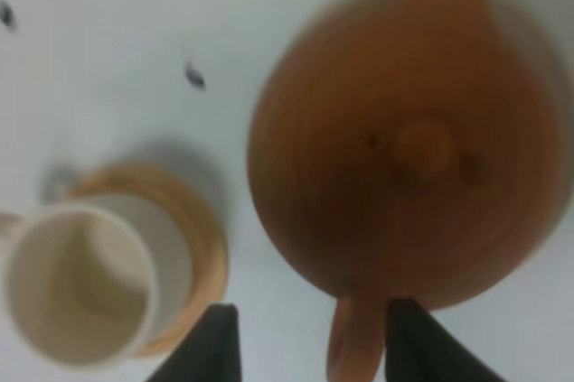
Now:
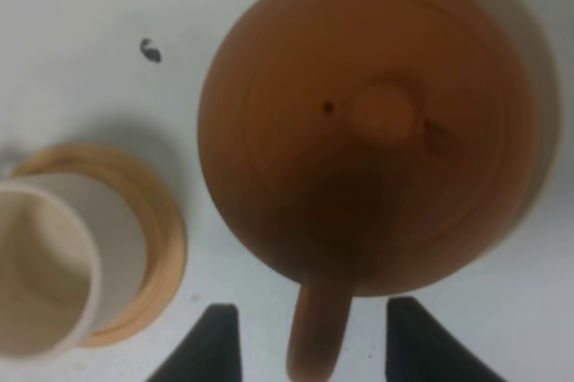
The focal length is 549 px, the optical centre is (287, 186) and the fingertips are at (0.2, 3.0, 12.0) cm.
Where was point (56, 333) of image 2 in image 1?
[114, 344]
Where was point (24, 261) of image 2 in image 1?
[80, 276]
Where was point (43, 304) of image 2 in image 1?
[99, 317]
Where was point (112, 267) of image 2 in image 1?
[167, 282]
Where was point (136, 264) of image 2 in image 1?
[184, 279]
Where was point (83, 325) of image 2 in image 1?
[141, 337]
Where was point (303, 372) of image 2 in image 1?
[343, 381]
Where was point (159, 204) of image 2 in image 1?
[203, 223]
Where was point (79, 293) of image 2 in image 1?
[133, 306]
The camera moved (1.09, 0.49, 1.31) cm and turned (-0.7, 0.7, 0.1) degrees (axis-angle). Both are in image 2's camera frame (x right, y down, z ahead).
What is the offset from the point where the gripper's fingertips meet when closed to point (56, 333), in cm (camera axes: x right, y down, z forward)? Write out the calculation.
In image 1: (114, 344)
Lens distortion: small
Corrected for the turn = (114, 344) rotated by (0.7, -0.7, -0.1) degrees = (107, 338)
Shift in x = 107 - 56 = 51 px
Pixels from centre = 107 - 287 = -180 px
Depth = (focal length * move right - pixels from centre * move ahead) / shift = (549 * 1.09 - (-180) * 1.31) / 51 = (598.41 - (-235.8)) / 51 = 834.21 / 51 = 16.4 cm
Right of the camera = (x - centre x) * depth / focal length = (56 - 287) * 16.4 / 549 = -6.9 cm
Down from the camera = (y - centre y) * depth / focal length = (333 - 186) * 16.4 / 549 = 4.4 cm
From the fingertips = (right, down, depth) - fingertips = (-6.9, 4.4, 16.4) - (0.2, 3.0, 12.0) = (-7.1, 1.4, 4.4) cm
Between the fingers? no
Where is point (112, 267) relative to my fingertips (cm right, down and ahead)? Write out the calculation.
In image 1: (167, 282)
Lens distortion: small
Corrected for the turn = (167, 282) rotated by (0.7, -0.7, -0.1) degrees = (160, 276)
Shift in x = 160 - 112 = 48 px
Pixels from centre = 160 - 287 = -127 px
Depth = (focal length * move right - pixels from centre * move ahead) / shift = (549 * 1.09 - (-127) * 1.31) / 48 = (598.41 - (-166.37)) / 48 = 764.78 / 48 = 15.9 cm
Right of the camera = (x - centre x) * depth / focal length = (112 - 287) * 15.9 / 549 = -5.1 cm
Down from the camera = (y - centre y) * depth / focal length = (267 - 186) * 15.9 / 549 = 2.3 cm
From the fingertips = (right, down, depth) - fingertips = (-5.1, 2.3, 15.9) - (0.2, 3.0, 12.0) = (-5.3, -0.7, 3.9) cm
Between the fingers? no
